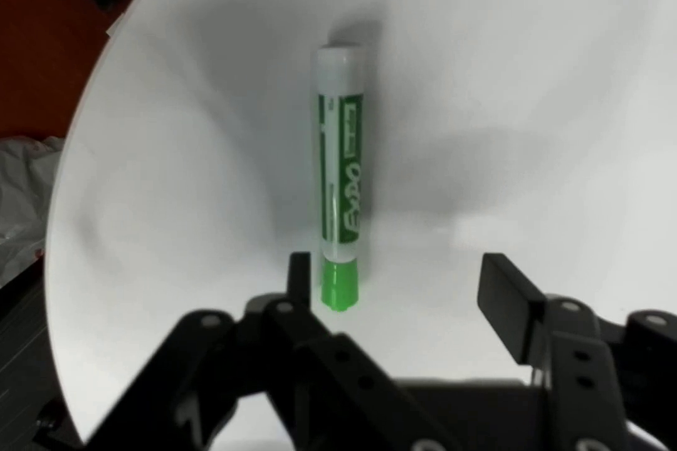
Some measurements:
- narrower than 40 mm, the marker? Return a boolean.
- true
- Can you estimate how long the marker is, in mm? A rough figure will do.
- about 122 mm
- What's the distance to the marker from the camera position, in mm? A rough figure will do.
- about 180 mm
